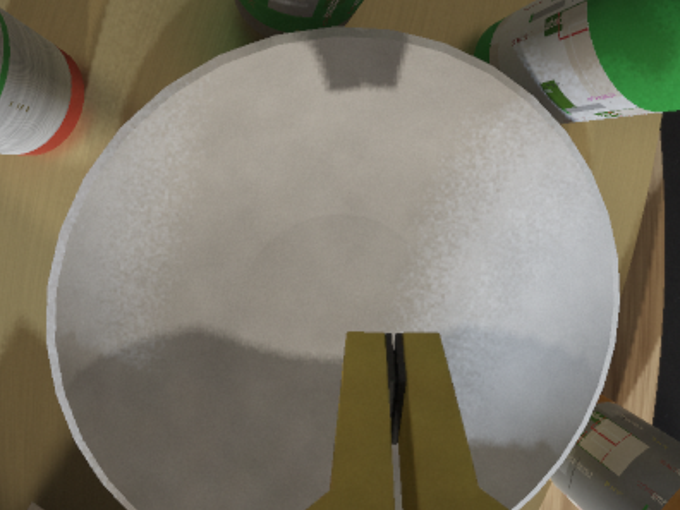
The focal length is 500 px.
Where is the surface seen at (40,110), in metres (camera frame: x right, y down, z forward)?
(-0.092, -0.043, 0.129)

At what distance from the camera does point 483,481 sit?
18.4 centimetres

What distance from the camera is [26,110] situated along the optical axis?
0.120 m

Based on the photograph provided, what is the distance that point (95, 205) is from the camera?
132mm

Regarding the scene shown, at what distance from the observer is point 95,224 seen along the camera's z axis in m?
0.137

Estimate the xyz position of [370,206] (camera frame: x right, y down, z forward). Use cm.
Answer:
(1.1, -1.8, 18.6)

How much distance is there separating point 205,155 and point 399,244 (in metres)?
0.081

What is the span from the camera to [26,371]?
0.576 ft

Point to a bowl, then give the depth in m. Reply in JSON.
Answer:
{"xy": [309, 249], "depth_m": 0.185}

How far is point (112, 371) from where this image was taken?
6.10 inches

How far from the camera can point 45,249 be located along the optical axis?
170 millimetres

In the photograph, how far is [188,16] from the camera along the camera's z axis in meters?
0.166
